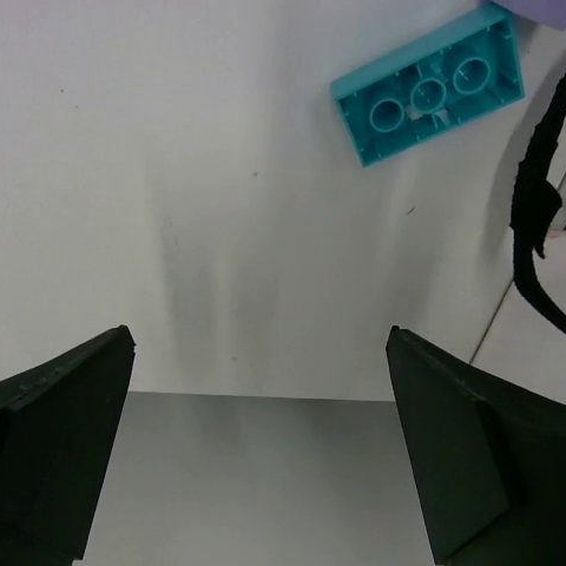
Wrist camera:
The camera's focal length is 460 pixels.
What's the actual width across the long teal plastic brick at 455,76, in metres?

About 0.034 metres, judging by the image.

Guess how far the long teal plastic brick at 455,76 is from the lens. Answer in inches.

I'd say 6.4 inches.

